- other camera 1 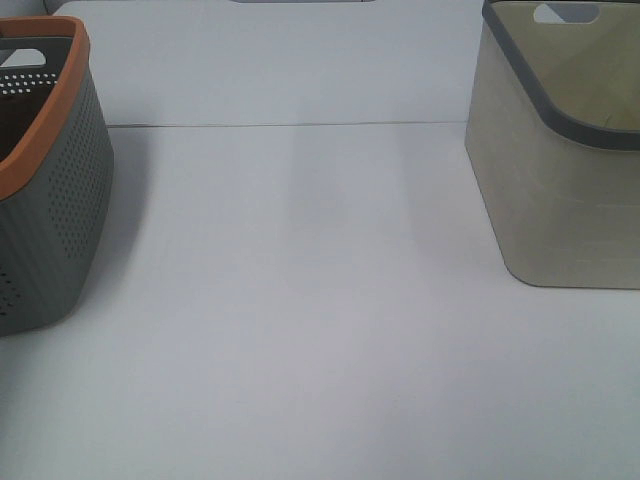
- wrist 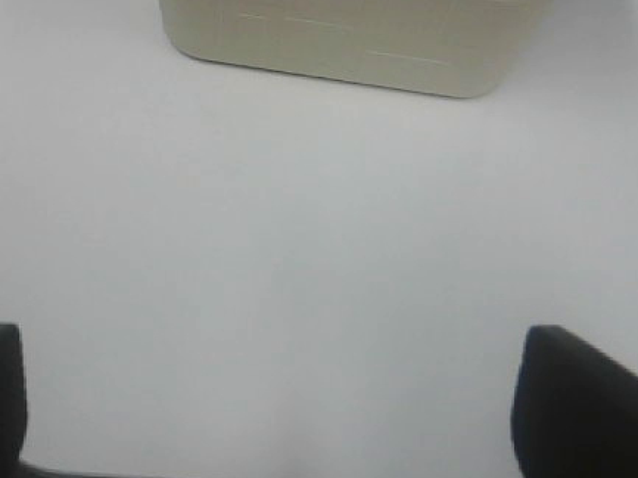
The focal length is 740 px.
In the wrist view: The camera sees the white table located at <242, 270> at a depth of 389 mm.
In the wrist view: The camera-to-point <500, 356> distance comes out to 386 mm.
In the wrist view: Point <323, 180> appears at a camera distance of 423 mm.
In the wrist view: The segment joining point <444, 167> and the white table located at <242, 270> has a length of 138 mm.
